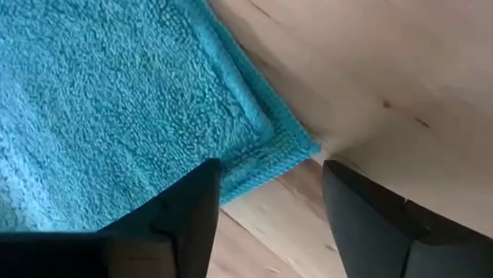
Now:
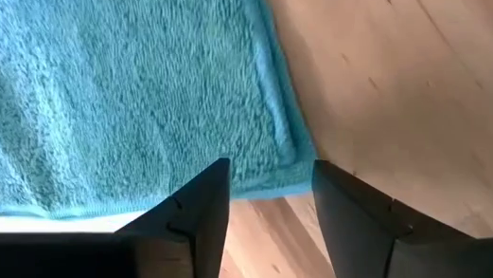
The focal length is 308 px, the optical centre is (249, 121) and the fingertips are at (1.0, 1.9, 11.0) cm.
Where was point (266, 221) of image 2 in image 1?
[302, 195]
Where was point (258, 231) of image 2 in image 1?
[295, 213]
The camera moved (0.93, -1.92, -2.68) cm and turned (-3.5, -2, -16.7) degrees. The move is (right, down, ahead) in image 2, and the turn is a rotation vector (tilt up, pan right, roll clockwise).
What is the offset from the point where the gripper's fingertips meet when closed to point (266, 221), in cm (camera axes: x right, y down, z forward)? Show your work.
In image 1: (302, 195)
Lens distortion: small
Corrected for the turn = (302, 195) rotated by (3.5, 2, 16.7) degrees = (292, 189)
Shift in y = 189 − 221 = -32 px
Pixels from centre = 189 − 121 = 68 px
Depth = (focal length × move down − pixels from centre × move ahead) ÷ shift = (308 × (-1.92) − 68 × (-2.68)) ÷ (-32) = (-591.36 − (-182.24)) ÷ (-32) = -409.12 ÷ (-32) = 12.8 cm
Right of the camera = (x − centre x) × depth ÷ focal length = (266 − 249) × 12.8 ÷ 308 = 0.7 cm
Down from the camera = (y − centre y) × depth ÷ focal length = (221 − 121) × 12.8 ÷ 308 = 4.2 cm
Offset = (right, down, depth) − fingertips = (0.7, 4.2, 12.8) − (1.0, 1.9, 11.0) = (-0.3, 2.3, 1.8) cm
Between the fingers? no
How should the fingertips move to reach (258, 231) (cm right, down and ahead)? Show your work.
In image 1: (295, 213)
Lens distortion: small
Corrected for the turn = (295, 213) rotated by (3.5, 2, 16.7) degrees = (280, 204)
Shift in y = 204 − 231 = -27 px
Pixels from centre = 204 − 121 = 83 px
Depth = (focal length × move down − pixels from centre × move ahead) ÷ shift = (308 × (-1.92) − 83 × (-2.68)) ÷ (-27) = (-591.36 − (-222.44)) ÷ (-27) = -368.92 ÷ (-27) = 13.7 cm
Right of the camera = (x − centre x) × depth ÷ focal length = (258 − 249) × 13.7 ÷ 308 = 0.4 cm
Down from the camera = (y − centre y) × depth ÷ focal length = (231 − 121) × 13.7 ÷ 308 = 4.9 cm
Offset = (right, down, depth) − fingertips = (0.4, 4.9, 13.7) − (1.0, 1.9, 11.0) = (-0.6, 3.0, 2.7) cm
Between the fingers? no
